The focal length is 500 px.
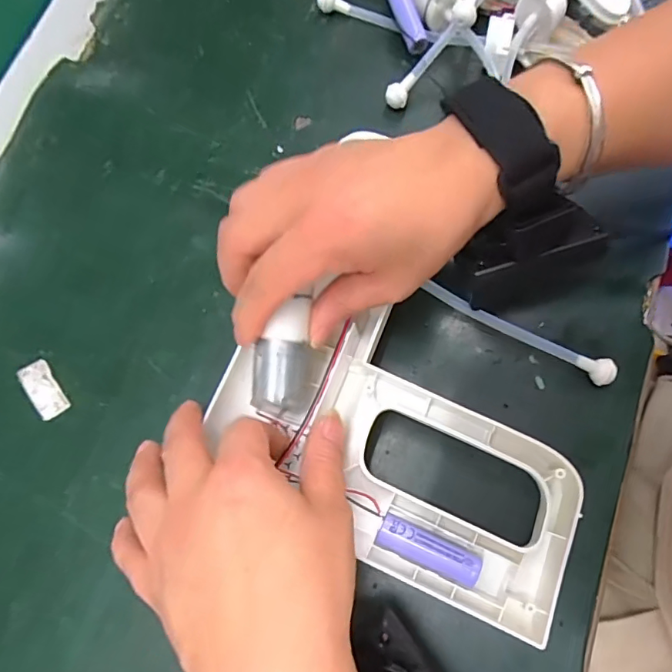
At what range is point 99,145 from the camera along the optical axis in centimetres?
34.5

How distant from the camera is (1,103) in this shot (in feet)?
1.237

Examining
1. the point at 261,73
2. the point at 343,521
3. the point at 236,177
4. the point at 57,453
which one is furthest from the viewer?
the point at 261,73

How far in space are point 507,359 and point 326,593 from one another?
16.6cm

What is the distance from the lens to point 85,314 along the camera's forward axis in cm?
31.6

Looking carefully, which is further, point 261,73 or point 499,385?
point 261,73

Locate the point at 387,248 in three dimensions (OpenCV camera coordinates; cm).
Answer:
(2.2, -3.4, 20.3)

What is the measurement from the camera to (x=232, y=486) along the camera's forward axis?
0.182m

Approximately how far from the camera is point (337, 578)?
0.551 feet

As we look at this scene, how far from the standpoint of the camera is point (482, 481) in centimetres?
24.7

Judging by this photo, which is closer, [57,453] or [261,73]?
[57,453]

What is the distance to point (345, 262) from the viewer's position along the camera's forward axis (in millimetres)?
202

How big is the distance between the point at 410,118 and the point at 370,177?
16.3 centimetres

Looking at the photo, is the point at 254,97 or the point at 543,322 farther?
the point at 254,97

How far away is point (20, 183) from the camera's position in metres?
0.341

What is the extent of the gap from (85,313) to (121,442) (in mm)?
84

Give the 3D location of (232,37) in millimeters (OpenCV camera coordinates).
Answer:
(-67, -200, 373)

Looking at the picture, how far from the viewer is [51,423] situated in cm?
29.0

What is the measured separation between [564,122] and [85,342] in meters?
0.276

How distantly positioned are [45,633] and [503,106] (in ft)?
1.079

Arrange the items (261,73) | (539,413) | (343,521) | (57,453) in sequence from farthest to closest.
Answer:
1. (261,73)
2. (57,453)
3. (539,413)
4. (343,521)

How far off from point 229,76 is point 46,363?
0.720 feet

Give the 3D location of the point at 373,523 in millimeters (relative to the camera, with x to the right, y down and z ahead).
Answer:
(19, 92, 232)
